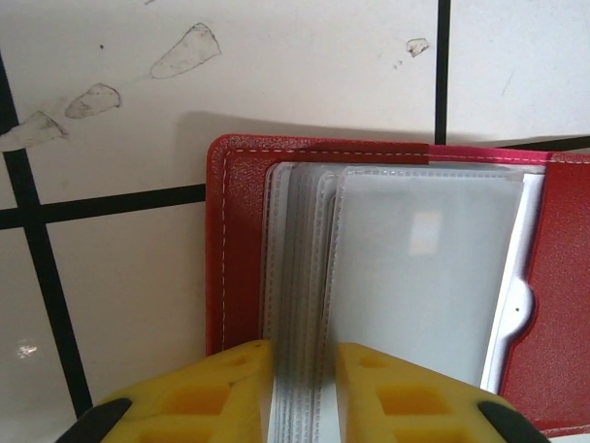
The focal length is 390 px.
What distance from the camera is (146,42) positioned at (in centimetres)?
7.6

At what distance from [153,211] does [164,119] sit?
0.020 m

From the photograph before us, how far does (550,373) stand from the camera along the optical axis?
135mm

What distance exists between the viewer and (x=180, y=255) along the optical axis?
0.089m

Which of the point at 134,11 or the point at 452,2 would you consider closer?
the point at 134,11

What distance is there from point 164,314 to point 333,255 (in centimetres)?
4.3

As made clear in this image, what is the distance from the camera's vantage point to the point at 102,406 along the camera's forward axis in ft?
0.203

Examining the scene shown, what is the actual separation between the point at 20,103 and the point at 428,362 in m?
0.113

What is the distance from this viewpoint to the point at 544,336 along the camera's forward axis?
0.130 metres

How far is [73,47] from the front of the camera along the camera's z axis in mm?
72

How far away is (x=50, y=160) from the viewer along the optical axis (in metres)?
0.076

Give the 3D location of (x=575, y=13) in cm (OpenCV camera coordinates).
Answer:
(8.3, -6.1, 11.1)

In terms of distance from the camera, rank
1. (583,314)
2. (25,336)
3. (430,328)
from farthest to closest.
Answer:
(583,314), (430,328), (25,336)

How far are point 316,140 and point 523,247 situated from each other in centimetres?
7.9

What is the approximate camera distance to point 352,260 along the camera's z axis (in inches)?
3.46

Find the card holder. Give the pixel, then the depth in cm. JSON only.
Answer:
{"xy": [238, 237], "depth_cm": 8.5}

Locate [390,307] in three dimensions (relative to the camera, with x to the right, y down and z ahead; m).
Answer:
(0.024, 0.022, 0.096)
